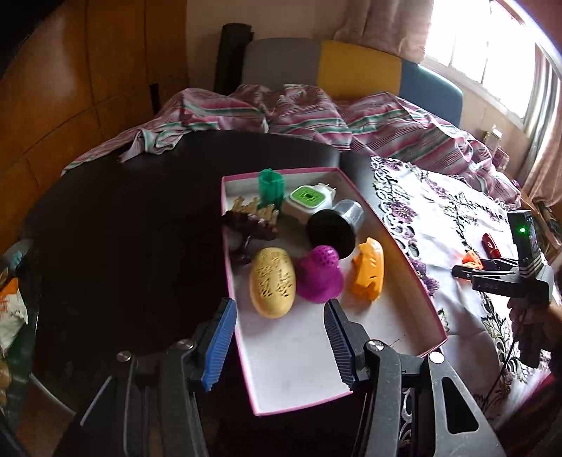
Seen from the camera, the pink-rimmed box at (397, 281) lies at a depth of 22.4 centimeters.
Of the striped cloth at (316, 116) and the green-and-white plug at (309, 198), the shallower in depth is the green-and-white plug.
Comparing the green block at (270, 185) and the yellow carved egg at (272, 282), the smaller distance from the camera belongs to the yellow carved egg.
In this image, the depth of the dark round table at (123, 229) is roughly 27.2 centimeters.
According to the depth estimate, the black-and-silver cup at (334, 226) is 22.2 centimeters from the camera.
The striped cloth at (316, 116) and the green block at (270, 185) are 51.1 centimeters apart.
